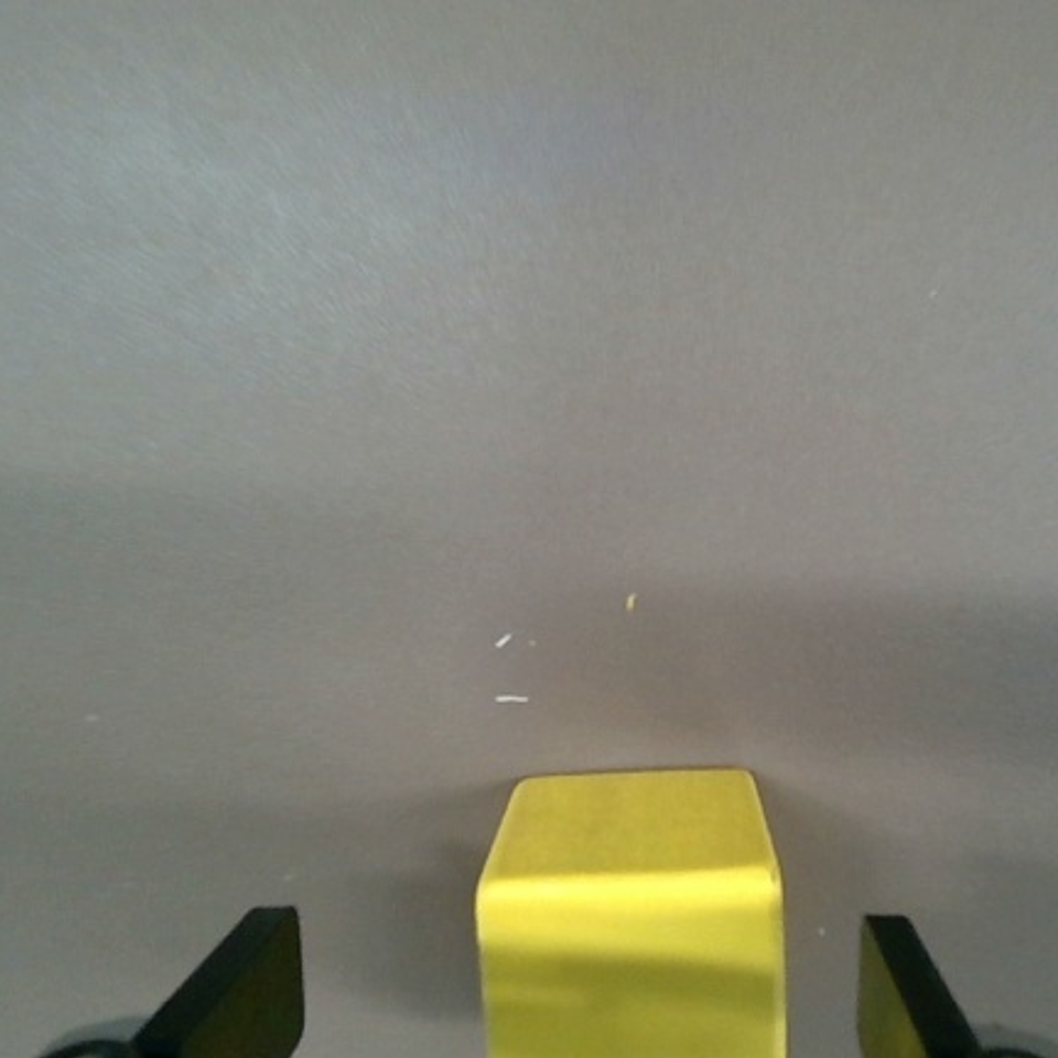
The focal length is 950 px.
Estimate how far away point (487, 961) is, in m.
0.152
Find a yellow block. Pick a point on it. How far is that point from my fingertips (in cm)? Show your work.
Where the fingertips would meet: pixel (589, 938), depth ~ 16.4 cm
Yellow block: pixel (632, 884), depth ~ 15.3 cm
Forward = object depth - fingertip depth = 15.3 - 16.4 = -1.1 cm
Right of the fingertips ~ 0.8 cm
Down from the fingertips ~ -1.3 cm
Straight-line distance = sqrt(forward**2 + right**2 + down**2) = sqrt((-1.1)**2 + 0.8**2 + (-1.3)**2) = 1.9 cm
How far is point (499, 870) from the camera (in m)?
0.158
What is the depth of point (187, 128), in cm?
17.7
